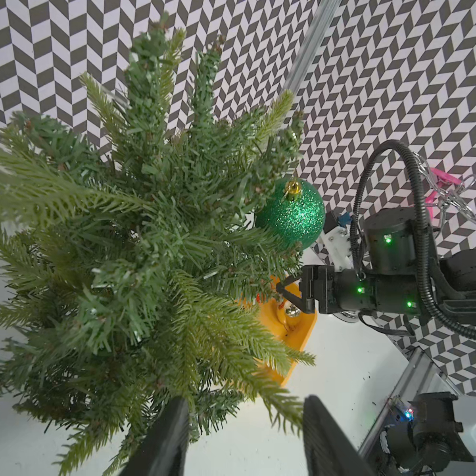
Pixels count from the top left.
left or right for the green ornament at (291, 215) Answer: right
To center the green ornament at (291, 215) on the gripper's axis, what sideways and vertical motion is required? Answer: right: 1.8 inches, then up: 0.9 inches
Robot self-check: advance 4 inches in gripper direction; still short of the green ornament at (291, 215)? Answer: yes
